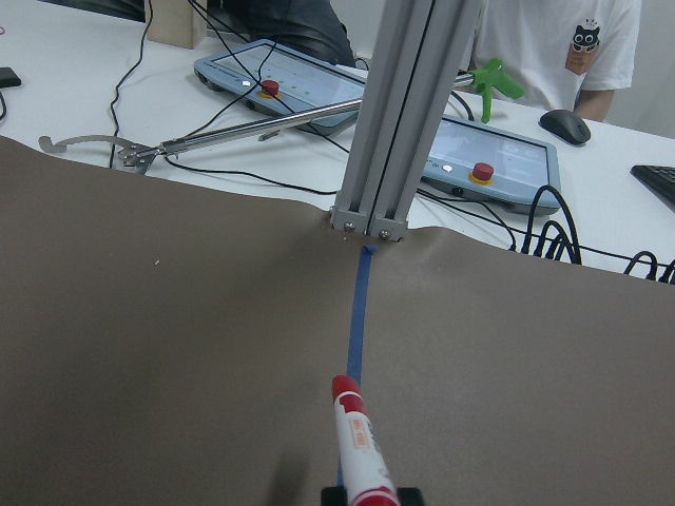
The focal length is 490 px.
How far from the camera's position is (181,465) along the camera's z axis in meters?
0.269

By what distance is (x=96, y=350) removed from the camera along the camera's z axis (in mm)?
311

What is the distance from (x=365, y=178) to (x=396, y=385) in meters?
0.173

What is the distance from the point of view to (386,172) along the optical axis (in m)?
0.404

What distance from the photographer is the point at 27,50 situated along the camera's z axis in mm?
842

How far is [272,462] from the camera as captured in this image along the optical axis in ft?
0.917

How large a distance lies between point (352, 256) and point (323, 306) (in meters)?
0.066

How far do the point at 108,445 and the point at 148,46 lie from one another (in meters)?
0.876

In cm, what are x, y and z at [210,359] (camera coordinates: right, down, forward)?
(-8.4, 6.9, 32.2)

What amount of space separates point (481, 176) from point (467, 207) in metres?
0.048

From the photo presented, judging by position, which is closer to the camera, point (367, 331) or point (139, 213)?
point (367, 331)

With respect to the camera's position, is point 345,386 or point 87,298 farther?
point 87,298

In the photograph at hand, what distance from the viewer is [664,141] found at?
1.078 m

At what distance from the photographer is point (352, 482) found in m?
0.155

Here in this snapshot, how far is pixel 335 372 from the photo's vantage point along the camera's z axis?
33.3 centimetres

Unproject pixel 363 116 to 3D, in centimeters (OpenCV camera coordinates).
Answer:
(2.0, -10.6, 37.5)

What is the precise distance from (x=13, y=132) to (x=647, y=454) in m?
0.784

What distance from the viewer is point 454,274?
0.432 m

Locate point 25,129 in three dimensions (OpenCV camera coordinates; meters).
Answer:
(-0.425, -0.172, 0.665)

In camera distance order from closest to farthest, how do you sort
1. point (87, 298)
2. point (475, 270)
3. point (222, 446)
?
point (222, 446) < point (87, 298) < point (475, 270)

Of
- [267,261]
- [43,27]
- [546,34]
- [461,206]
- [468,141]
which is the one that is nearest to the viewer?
[267,261]

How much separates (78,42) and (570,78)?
114.6cm

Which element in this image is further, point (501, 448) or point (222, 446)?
point (501, 448)
